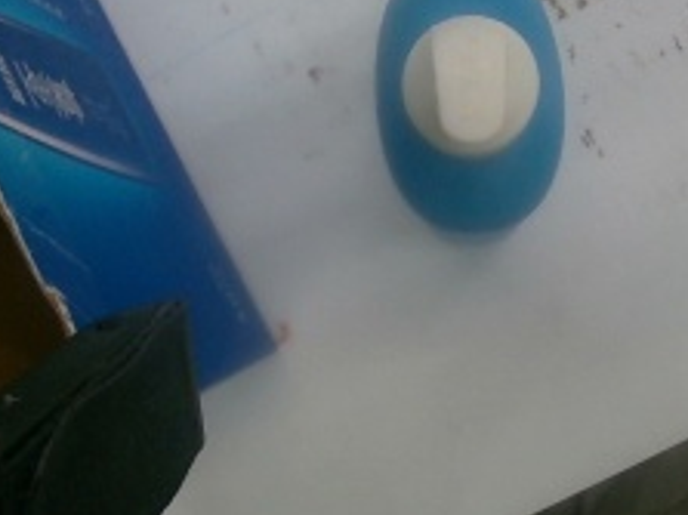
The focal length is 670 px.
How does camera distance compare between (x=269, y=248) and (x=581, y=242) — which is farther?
(x=269, y=248)

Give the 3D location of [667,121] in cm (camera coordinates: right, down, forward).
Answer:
(16.5, -7.0, 32.4)

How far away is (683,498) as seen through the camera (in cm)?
42.4

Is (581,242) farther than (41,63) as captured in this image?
Yes

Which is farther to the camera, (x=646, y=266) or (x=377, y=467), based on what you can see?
(x=377, y=467)

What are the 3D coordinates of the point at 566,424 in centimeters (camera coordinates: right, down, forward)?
(11.6, 8.7, 33.6)

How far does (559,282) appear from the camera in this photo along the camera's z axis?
336 millimetres

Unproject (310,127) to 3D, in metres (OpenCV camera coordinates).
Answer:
(-0.016, -0.067, 0.357)

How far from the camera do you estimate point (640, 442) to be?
1.081 ft

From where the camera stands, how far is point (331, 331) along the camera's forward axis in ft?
1.17

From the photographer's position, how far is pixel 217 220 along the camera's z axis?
36.7cm

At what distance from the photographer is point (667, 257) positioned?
32.6 centimetres

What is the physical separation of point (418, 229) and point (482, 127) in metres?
0.20

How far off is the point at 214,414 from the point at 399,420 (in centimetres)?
10.0

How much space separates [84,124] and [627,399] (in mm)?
282

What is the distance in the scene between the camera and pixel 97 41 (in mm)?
339

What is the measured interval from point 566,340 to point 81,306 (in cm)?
23.0

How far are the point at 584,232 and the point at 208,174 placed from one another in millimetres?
199

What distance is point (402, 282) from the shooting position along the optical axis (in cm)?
35.0

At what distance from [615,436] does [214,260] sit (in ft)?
0.73

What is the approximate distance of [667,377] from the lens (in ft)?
1.07
